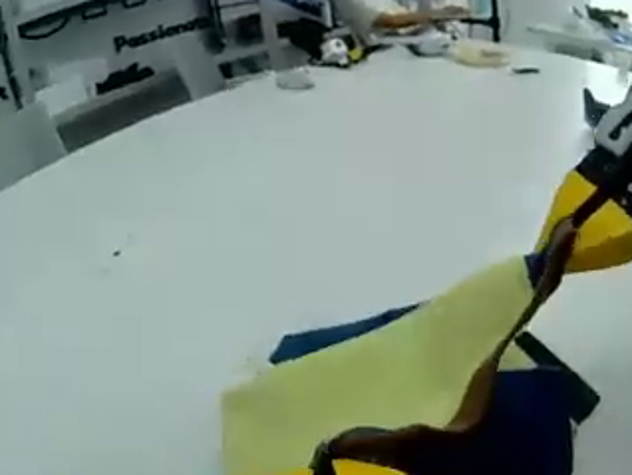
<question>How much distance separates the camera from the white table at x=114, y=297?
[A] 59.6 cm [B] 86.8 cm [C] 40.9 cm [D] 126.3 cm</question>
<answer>C</answer>
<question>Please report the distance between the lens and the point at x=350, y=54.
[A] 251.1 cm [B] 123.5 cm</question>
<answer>B</answer>
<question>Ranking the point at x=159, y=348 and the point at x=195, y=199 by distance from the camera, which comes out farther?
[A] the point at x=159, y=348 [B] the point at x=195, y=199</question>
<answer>B</answer>
